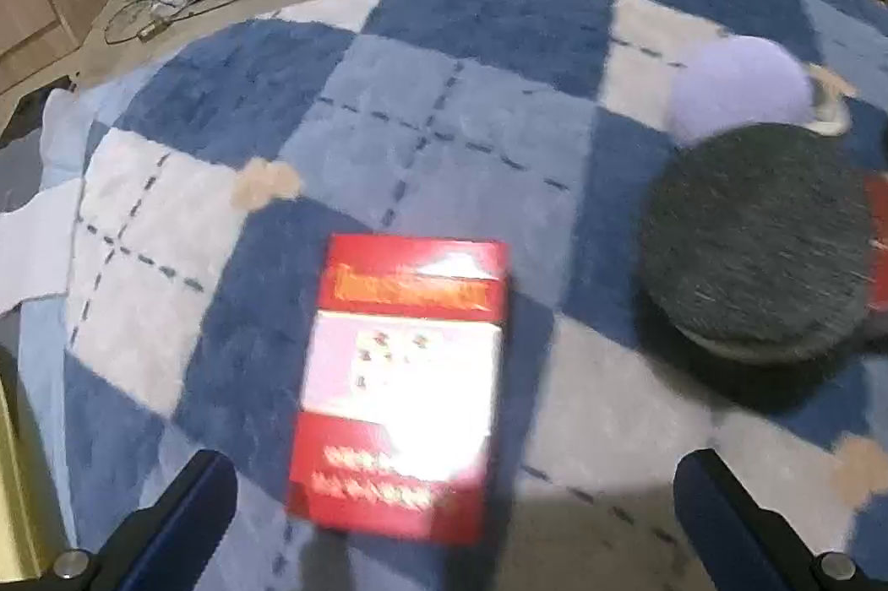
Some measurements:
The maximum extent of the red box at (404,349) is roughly 3.2in.
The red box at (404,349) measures 2.0in across.
